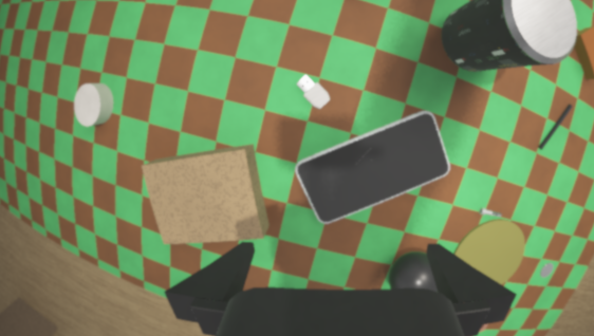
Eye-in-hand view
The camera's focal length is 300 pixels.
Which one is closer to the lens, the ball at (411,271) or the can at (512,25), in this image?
can

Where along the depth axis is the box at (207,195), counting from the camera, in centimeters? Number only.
27.4

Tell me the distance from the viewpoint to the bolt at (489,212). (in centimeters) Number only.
27.1

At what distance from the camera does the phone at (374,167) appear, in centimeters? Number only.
27.3

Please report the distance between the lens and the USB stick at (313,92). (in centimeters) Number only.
26.4

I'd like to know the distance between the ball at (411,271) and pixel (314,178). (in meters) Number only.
0.129

